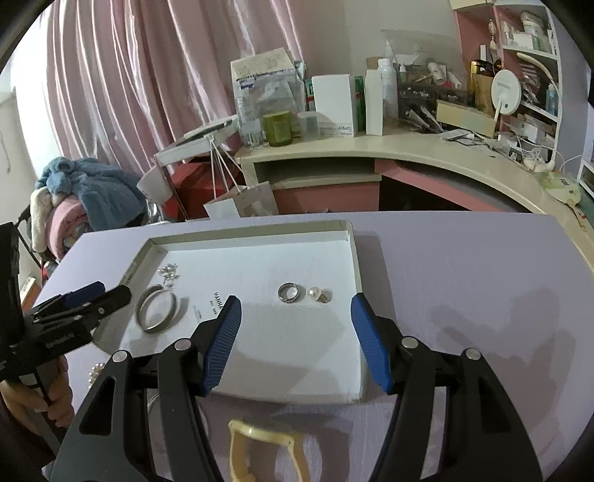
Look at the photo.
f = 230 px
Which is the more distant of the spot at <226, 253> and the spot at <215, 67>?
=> The spot at <215, 67>.
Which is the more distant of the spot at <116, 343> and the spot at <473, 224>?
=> The spot at <473, 224>.
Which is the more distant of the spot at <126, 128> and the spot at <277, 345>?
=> The spot at <126, 128>.
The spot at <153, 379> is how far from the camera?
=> 61 mm.
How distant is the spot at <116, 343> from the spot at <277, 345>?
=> 208 mm.
